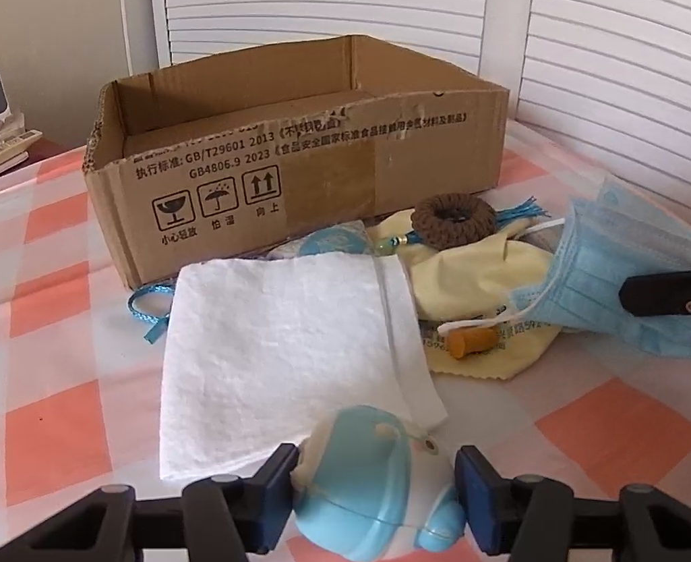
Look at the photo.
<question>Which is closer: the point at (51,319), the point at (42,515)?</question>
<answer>the point at (42,515)</answer>
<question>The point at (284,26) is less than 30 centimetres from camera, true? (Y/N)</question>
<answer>N</answer>
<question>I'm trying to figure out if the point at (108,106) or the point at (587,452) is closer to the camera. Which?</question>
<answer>the point at (587,452)</answer>
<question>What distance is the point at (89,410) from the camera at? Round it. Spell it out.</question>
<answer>twenty-one centimetres</answer>
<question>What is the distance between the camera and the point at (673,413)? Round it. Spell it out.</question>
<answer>eighteen centimetres</answer>
